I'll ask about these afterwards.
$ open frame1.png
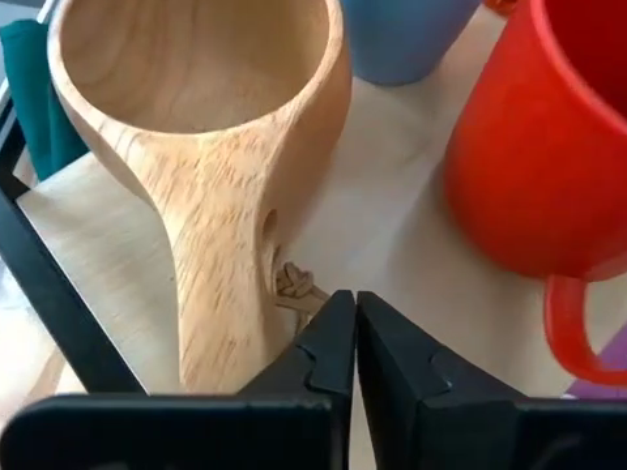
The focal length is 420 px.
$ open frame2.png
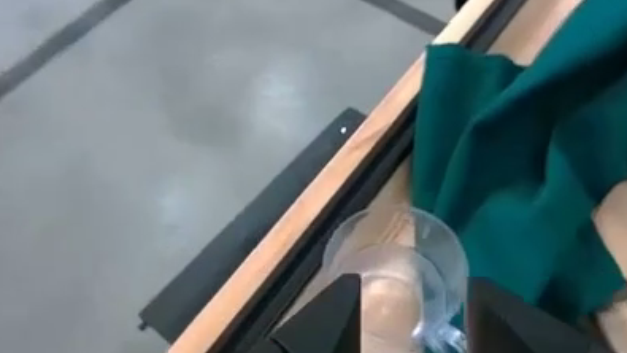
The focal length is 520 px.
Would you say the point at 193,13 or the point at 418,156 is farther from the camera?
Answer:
the point at 193,13
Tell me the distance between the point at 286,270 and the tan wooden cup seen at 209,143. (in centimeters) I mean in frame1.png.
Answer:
6.7 centimeters
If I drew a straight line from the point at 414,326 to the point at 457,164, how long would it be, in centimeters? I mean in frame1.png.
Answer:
8.4 centimeters
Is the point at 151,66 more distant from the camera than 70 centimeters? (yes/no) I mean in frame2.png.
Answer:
yes
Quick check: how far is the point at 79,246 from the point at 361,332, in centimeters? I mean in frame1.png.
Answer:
12.8 centimeters
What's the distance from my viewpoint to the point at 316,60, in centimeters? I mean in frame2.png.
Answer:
163.3 centimeters
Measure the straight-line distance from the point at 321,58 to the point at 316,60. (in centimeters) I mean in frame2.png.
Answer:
2.0 centimeters
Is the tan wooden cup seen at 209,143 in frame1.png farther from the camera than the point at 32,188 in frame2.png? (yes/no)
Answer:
no
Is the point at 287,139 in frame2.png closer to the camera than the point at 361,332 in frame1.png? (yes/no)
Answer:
no
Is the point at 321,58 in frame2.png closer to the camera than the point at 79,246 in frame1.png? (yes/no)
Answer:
no
